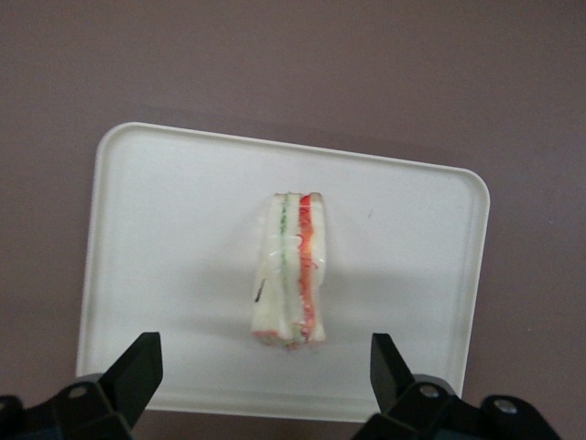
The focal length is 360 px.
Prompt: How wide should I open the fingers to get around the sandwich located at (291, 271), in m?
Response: 0.059 m.

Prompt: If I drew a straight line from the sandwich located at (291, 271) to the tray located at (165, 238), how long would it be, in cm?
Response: 12.6 cm.

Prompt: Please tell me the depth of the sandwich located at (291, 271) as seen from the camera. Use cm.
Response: 30.0 cm.

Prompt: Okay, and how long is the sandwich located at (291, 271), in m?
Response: 0.137 m.

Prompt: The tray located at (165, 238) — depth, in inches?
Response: 13.1 in.

